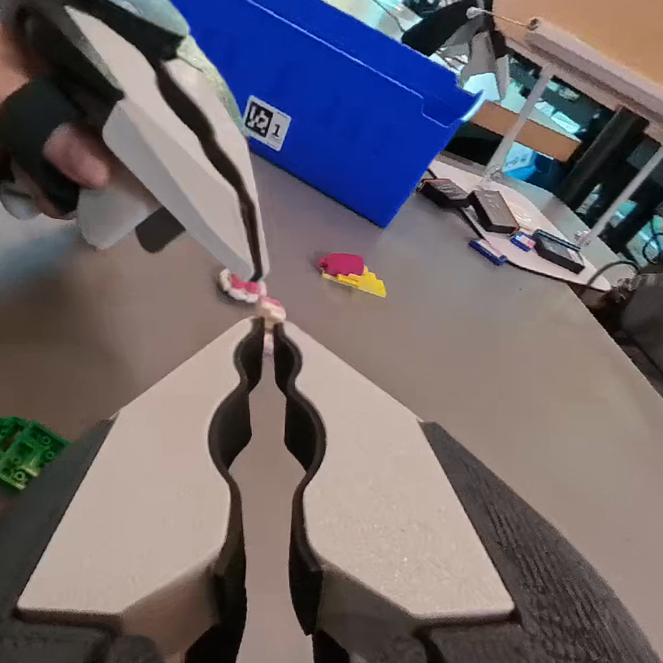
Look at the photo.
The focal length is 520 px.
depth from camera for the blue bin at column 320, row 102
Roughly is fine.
Estimated at 42 cm.

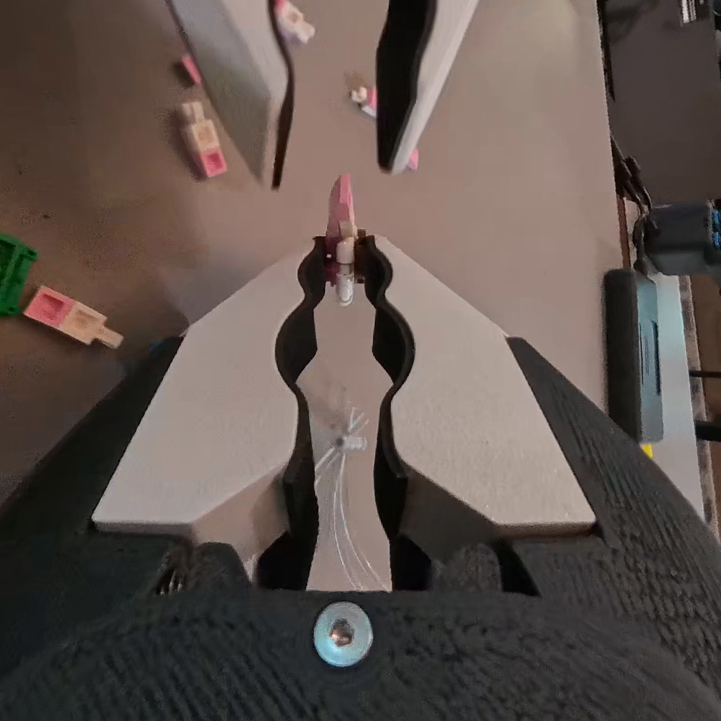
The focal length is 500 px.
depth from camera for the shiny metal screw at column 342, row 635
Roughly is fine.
Estimated at 6 cm.

